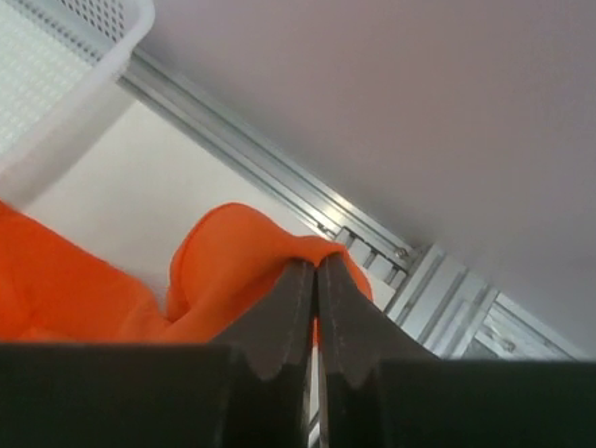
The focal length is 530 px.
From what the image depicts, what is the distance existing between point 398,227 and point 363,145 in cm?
14.5

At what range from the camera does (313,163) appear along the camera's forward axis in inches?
23.47

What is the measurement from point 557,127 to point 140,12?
387 mm

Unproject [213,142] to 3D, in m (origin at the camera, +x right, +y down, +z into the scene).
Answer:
(-0.095, -0.093, 0.598)

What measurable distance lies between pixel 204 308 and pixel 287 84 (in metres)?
0.363

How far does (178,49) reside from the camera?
1.864ft

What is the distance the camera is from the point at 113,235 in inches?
21.37

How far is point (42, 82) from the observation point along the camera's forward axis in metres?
0.570

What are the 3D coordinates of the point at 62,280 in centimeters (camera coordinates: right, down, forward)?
(-22.4, 5.3, 51.2)

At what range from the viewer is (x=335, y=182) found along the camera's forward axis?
60.2 cm

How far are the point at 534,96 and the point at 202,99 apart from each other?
0.418 metres

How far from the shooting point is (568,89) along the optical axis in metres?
0.275

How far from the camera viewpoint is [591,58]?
25.0 cm

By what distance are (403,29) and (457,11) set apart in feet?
0.151

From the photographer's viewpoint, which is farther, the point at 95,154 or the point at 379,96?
the point at 95,154

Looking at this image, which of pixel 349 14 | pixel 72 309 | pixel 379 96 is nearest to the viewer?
pixel 349 14

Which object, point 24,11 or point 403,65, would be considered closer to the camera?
point 403,65

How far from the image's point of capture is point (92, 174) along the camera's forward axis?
21.87 inches

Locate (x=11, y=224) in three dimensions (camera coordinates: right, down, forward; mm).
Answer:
(-282, 0, 526)

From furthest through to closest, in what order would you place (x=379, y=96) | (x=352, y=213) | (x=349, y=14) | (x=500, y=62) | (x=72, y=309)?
(x=352, y=213)
(x=72, y=309)
(x=379, y=96)
(x=349, y=14)
(x=500, y=62)

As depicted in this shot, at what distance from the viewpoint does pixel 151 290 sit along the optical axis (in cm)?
52.7

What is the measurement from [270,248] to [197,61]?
0.472 metres

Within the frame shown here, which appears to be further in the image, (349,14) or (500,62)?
(349,14)
